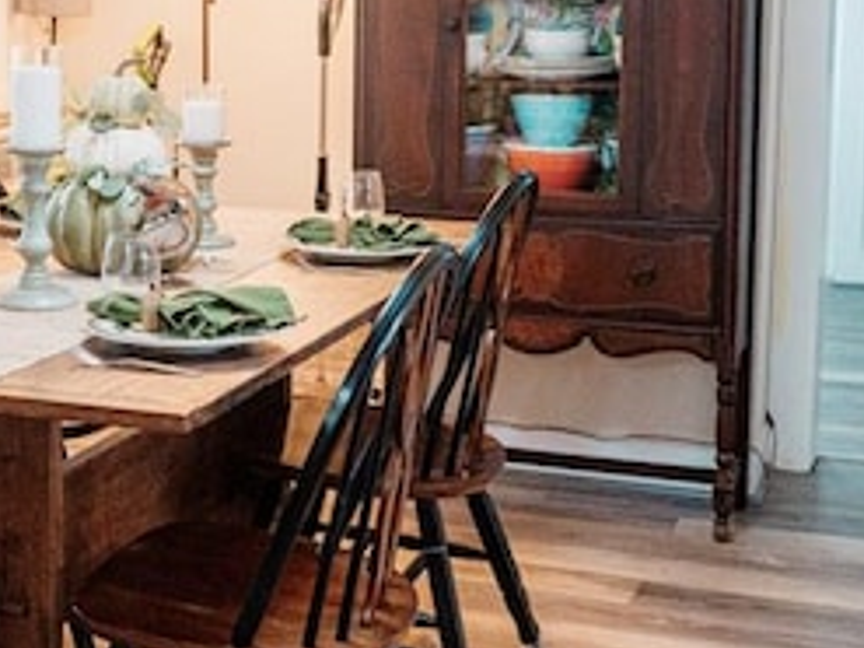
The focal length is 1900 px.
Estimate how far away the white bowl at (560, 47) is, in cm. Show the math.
Opposite edges: (520, 41), (591, 41)
Actual size ≈ 16.9 cm
Size in pixels = 591 - 520 = 71 px
Distance = focal length * actual size / size in pixels = 1900 * 16.9 / 71 = 452.3 cm
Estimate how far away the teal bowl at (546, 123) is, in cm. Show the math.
Opposite edges: (512, 112), (591, 112)
Actual size ≈ 18.9 cm
Size in pixels = 591 - 512 = 79 px
Distance = focal length * actual size / size in pixels = 1900 * 18.9 / 79 = 454.6 cm
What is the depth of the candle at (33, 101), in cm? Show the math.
Opposite edges: (38, 62), (36, 152)
Actual size ≈ 13.4 cm
Size in pixels = sqrt((38 - 36)^2 + (152 - 62)^2) = 90 px
Distance = focal length * actual size / size in pixels = 1900 * 13.4 / 90 = 282.9 cm
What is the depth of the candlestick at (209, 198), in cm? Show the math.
Opposite edges: (207, 144), (214, 255)
Actual size ≈ 20.9 cm
Size in pixels = sqrt((214 - 207)^2 + (255 - 144)^2) = 111 px
Distance = focal length * actual size / size in pixels = 1900 * 20.9 / 111 = 357.7 cm
